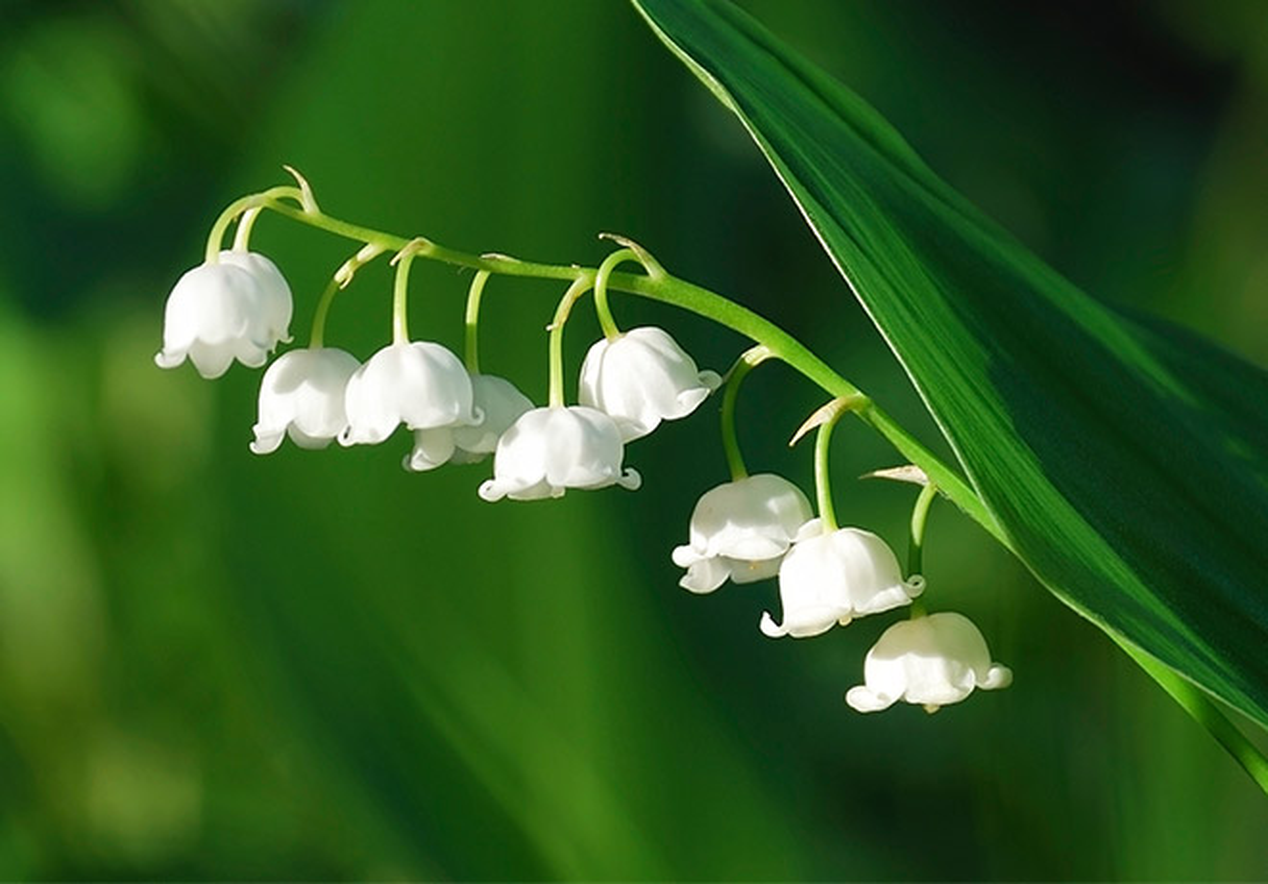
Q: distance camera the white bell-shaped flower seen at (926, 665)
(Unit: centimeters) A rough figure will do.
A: approx. 13 cm
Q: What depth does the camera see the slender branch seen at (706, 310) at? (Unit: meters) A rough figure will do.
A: approx. 0.12 m
